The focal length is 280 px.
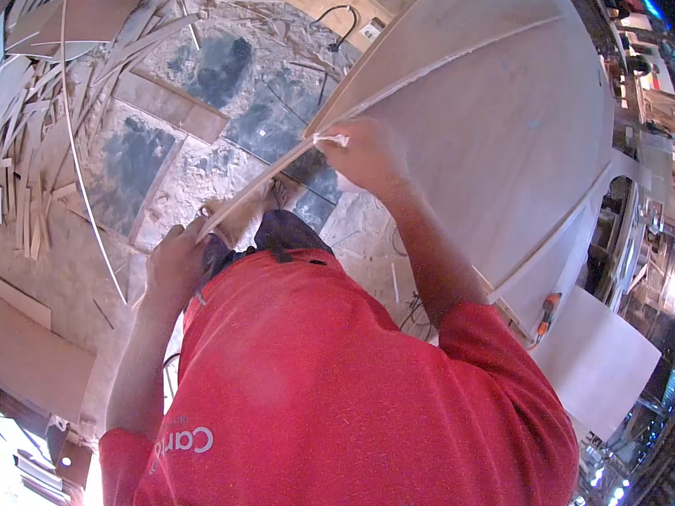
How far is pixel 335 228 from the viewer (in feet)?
4.733

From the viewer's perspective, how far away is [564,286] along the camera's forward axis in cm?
100.8

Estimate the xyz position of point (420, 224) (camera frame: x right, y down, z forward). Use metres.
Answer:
(0.108, -0.038, 0.349)

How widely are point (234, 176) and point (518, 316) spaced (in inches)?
52.93

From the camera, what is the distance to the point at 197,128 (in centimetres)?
103.7

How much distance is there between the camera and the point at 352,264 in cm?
158.4

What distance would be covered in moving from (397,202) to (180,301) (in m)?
0.308

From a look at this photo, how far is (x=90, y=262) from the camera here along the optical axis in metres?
0.943

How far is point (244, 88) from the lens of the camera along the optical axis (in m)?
1.076

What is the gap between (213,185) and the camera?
116.1cm

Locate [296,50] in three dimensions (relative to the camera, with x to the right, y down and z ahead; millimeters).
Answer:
(-178, -1030, 1126)

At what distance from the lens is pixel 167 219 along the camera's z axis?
110.8 centimetres

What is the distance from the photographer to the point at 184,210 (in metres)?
1.138

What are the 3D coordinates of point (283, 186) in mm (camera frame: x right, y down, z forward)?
(-249, -316, 1271)
